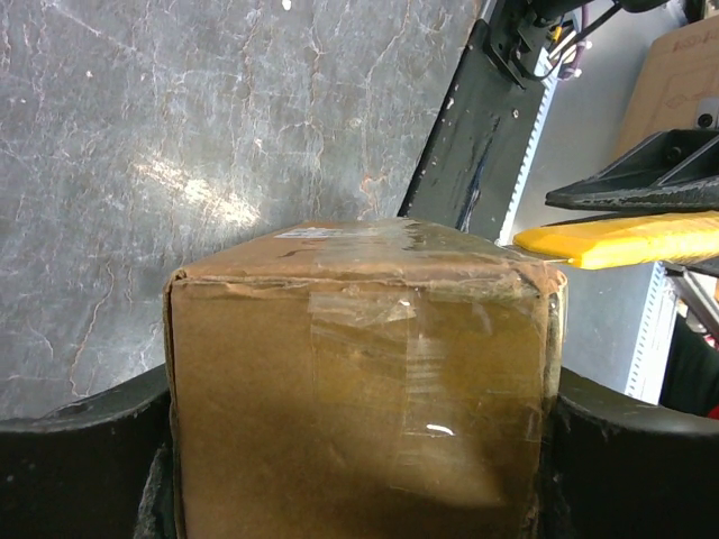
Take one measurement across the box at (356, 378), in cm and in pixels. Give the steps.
Physical size: about 7.0 cm
Opposite edges: (171, 380), (558, 377)
Size in the image = sqrt((558 - 171)^2 + (380 - 377)^2) = 387 px
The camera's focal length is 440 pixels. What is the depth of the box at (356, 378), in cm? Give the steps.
Depth = focal length * physical size / size in the image = 440 * 7.0 / 387 = 8.0 cm
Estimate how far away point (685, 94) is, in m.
0.52
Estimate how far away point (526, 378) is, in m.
0.08
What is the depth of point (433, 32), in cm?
37.7
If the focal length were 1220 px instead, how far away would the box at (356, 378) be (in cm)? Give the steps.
Depth = focal length * physical size / size in the image = 1220 * 7.0 / 387 = 22.1 cm
